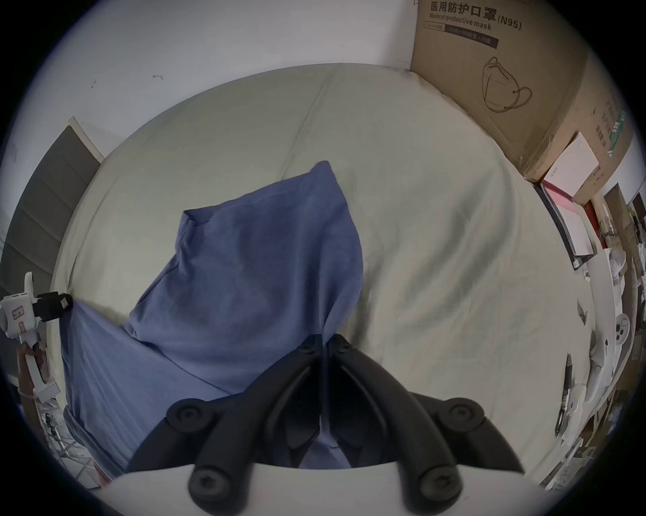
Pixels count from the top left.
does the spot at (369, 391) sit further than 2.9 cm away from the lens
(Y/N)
Y
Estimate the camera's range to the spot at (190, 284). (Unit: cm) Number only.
14
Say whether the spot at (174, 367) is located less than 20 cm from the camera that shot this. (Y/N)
Y
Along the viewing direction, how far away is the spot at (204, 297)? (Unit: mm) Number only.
134
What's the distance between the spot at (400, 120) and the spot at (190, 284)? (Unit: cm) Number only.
33
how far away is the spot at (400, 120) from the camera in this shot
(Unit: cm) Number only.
22
